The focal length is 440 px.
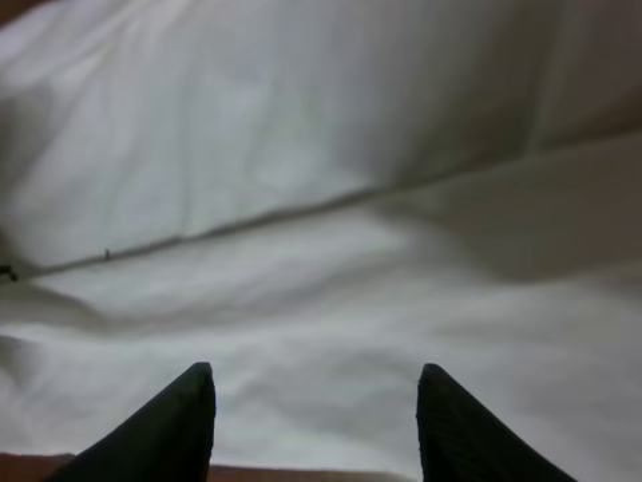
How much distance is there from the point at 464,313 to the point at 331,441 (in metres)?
0.078

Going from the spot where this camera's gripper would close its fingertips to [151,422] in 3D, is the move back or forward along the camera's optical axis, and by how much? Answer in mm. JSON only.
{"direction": "back", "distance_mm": 29}

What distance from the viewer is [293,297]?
0.592 ft

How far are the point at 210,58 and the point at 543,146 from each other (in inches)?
5.43

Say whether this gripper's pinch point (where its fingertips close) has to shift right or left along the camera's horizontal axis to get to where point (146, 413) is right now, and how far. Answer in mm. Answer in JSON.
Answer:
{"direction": "left", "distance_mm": 27}

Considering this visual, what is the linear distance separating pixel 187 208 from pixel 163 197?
1.5 cm

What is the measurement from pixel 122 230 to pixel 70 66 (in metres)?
0.092

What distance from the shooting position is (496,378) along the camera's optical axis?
0.150m

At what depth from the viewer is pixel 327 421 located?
7.05 inches

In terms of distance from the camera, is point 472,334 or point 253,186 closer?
point 472,334

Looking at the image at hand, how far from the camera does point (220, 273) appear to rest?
19.5 centimetres

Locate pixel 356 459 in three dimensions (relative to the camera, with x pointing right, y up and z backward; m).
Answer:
(0.014, -0.089, -0.175)

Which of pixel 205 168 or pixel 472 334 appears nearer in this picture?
pixel 472 334

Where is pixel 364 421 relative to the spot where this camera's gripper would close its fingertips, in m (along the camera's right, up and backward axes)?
(0.018, -0.037, -0.077)

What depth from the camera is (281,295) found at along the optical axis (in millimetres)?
183

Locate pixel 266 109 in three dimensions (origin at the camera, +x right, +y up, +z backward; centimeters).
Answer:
(-2.2, 5.4, -17.8)

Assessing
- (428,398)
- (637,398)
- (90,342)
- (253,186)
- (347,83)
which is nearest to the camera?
(428,398)

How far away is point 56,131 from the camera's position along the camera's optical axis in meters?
0.232

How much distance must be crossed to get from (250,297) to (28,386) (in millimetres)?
179

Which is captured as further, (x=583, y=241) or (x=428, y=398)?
(x=583, y=241)

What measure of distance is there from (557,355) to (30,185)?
0.275 m

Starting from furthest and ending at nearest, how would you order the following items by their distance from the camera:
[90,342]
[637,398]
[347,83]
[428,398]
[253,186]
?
[90,342] > [253,186] > [347,83] > [637,398] > [428,398]

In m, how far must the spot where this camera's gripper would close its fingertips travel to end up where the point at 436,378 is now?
0.027

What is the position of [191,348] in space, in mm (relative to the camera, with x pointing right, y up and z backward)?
(-61, -51, -206)

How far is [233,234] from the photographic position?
0.190 metres

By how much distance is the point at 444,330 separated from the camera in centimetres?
15.6

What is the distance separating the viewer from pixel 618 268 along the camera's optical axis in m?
0.133
